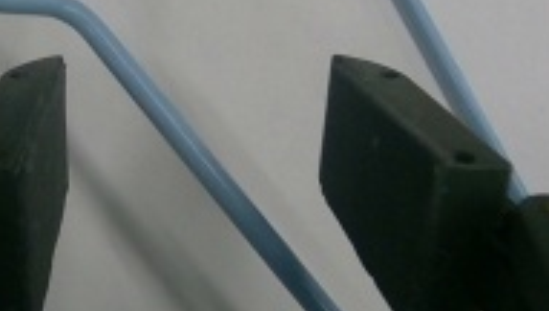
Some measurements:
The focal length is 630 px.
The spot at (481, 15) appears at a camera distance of 0.172 m.
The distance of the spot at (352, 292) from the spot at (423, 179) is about 0.062 m.
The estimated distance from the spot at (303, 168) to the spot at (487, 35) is 0.066 m.
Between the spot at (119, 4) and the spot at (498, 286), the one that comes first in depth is the spot at (498, 286).
